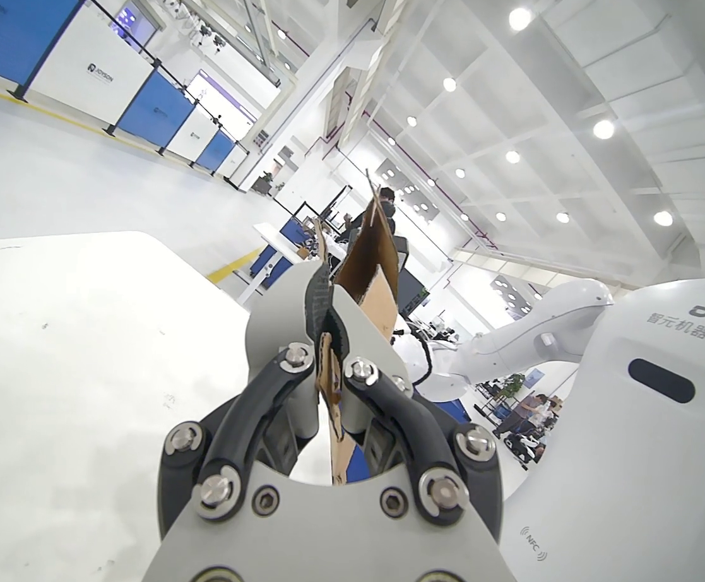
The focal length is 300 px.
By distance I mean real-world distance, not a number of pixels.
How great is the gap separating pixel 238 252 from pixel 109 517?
372.3 cm

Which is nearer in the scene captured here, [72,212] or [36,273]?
[36,273]

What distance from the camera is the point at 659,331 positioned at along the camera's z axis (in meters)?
0.325

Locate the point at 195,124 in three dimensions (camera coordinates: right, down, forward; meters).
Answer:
(-2.618, -2.798, 4.778)

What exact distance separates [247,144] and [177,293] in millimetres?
6735

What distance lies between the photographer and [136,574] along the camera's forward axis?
8.03 inches

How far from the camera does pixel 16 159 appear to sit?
5.405ft

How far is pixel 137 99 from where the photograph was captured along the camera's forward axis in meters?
3.480

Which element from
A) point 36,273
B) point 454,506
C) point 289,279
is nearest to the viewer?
point 454,506

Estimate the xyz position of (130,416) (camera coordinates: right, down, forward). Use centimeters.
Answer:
(-24.6, 14.0, 30.8)

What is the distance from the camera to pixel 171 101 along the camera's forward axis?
3.993 m

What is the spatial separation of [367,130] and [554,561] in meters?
7.966

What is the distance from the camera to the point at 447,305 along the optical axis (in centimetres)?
701.2

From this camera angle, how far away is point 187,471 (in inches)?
2.49

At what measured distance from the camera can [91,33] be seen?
2.429 m

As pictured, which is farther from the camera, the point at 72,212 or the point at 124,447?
the point at 72,212

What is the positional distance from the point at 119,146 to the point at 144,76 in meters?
0.893
